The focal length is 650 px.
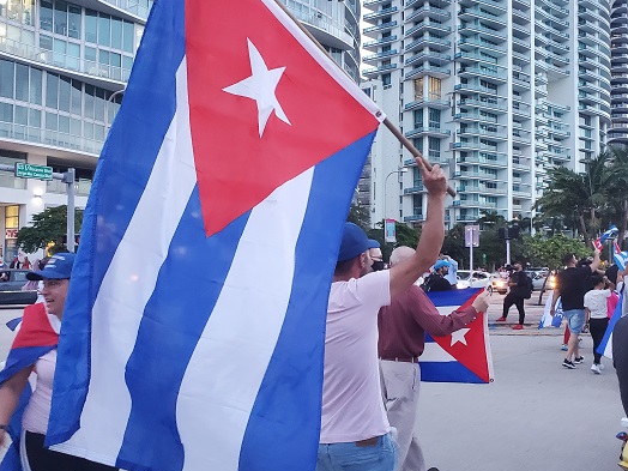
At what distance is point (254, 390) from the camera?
2.25m

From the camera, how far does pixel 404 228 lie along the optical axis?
6368 cm

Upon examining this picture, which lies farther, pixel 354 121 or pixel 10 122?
pixel 10 122

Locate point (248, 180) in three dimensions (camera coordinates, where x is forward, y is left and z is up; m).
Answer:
(2.49, 0.25, 0.21)

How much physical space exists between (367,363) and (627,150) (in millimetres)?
39388

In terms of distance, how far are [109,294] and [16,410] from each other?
977 millimetres

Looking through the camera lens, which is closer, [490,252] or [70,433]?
[70,433]

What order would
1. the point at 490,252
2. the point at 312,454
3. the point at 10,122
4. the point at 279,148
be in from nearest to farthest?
the point at 312,454 < the point at 279,148 < the point at 10,122 < the point at 490,252

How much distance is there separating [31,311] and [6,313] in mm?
20108

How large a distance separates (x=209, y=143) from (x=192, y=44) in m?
0.40

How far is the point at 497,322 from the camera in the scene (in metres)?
17.5

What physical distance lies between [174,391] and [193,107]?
1.09 m

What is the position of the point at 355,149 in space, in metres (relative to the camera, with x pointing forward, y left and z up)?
(2.53, -0.16, 0.33)

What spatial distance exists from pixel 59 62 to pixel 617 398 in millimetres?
48062

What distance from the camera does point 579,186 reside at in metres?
34.8

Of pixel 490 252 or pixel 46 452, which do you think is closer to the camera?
pixel 46 452

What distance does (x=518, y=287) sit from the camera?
16.2 meters

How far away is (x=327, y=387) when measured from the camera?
8.62 feet

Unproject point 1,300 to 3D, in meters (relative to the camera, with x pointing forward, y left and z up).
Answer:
(22.20, 10.62, -2.21)

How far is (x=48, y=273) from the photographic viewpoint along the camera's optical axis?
2.98 meters

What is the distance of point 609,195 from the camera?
3435 cm

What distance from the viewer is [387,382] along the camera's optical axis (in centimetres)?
440

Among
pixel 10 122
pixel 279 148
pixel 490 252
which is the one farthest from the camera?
pixel 490 252
